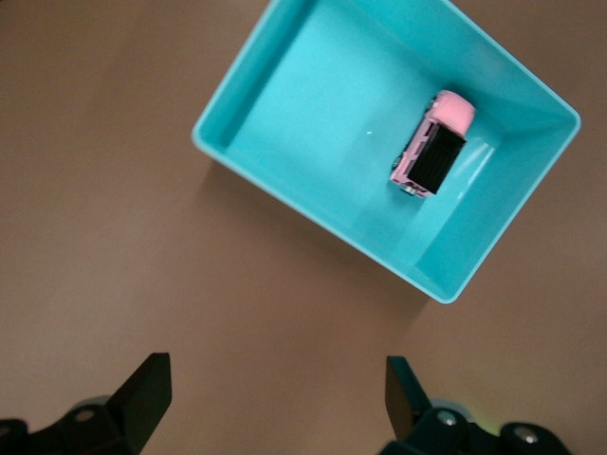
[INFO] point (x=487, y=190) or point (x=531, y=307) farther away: point (x=531, y=307)
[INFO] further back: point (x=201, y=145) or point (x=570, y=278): point (x=570, y=278)
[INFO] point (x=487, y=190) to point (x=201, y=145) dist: 33.5 centimeters
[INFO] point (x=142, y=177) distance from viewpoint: 42.5 centimeters
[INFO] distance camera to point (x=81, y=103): 40.3 centimeters
